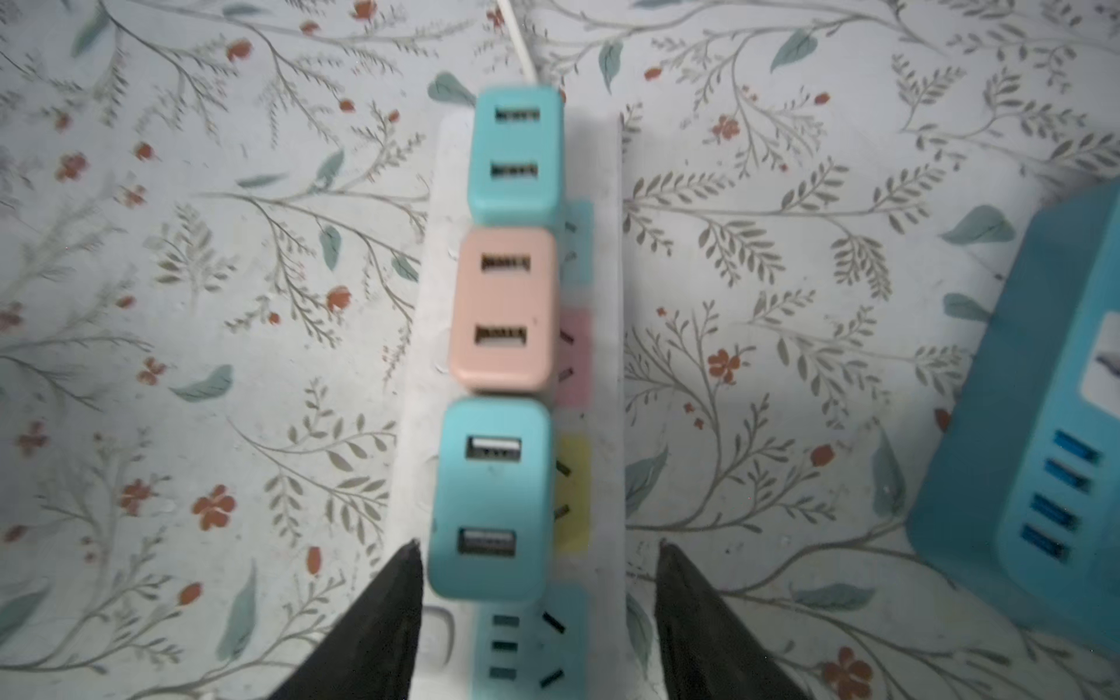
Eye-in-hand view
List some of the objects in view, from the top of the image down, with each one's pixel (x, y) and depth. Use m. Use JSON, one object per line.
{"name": "white stick", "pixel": [511, 21], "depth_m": 0.196}
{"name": "light blue plastic block", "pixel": [538, 200], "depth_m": 0.102}
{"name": "light blue plastic block", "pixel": [518, 497], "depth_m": 0.085}
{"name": "light blue plastic block", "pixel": [537, 650], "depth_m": 0.116}

